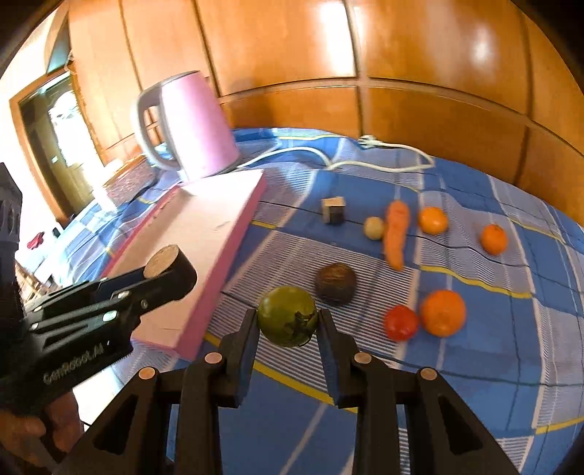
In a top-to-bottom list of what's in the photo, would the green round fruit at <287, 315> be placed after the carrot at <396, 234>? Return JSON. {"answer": "yes"}
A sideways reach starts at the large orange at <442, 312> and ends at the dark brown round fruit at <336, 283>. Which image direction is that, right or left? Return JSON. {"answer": "left"}
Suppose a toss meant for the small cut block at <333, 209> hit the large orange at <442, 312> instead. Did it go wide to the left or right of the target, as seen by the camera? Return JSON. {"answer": "right"}
